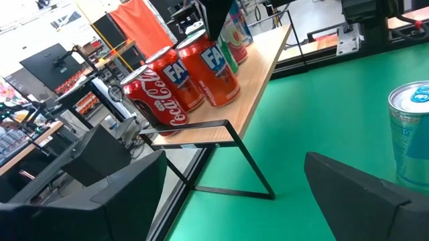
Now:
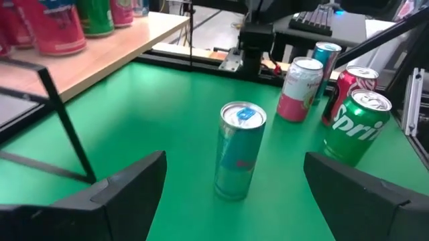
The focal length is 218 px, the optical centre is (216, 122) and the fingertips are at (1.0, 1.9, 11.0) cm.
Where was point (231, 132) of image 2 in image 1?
[414, 120]
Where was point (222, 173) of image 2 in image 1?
[412, 164]
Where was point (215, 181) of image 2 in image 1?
[400, 174]
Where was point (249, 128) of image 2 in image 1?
out of view
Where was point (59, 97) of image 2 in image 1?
[239, 137]
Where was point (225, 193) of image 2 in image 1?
[420, 185]
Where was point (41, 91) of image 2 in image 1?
[225, 137]
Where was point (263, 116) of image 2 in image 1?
out of view
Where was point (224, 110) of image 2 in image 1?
[392, 97]
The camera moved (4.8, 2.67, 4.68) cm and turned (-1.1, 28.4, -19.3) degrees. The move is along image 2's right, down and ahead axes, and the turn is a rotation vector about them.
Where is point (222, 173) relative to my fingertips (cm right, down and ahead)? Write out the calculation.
Same point in image 1: (412, 164)
Lens distortion: small
With the camera's turn undone = (412, 164) rotated by (1.1, -28.4, 19.3) degrees = (253, 183)
Parallax in x = 253 - 222 = 31 px
Pixels from centre = 253 - 216 = 37 px
Depth = (focal length * move right - pixels from centre * move ahead) / parallax = (218 * 4.8 - 37 * 4.68) / 31 = (1046.4 - 173.16) / 31 = 873.24 / 31 = 28.2 cm
Right of the camera = (x - centre x) * depth / focal length = (222 - 216) * 28.2 / 218 = 0.8 cm
Down from the camera = (y - centre y) * depth / focal length = (173 - 122) * 28.2 / 218 = 6.6 cm
Offset = (right, down, depth) - fingertips = (0.8, 6.6, 28.2) - (1.0, 1.9, 11.0) = (-0.2, 4.7, 17.2) cm
Would closing now pinch that exact spot? no
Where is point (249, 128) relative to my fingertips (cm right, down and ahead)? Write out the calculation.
Same point in image 1: out of view, so can't triangulate
Estimated depth ≈ 23.0 cm
Right of the camera = (x - centre x) * depth / focal length = (249 - 216) * 23.0 / 218 = 3.5 cm
Down from the camera = (y - centre y) * depth / focal length = (128 - 122) * 23.0 / 218 = 0.6 cm
Offset = (right, down, depth) - fingertips = (3.5, 0.6, 23.0) - (1.0, 1.9, 11.0) = (2.5, -1.3, 12.0) cm
Would closing now pinch that exact spot? no
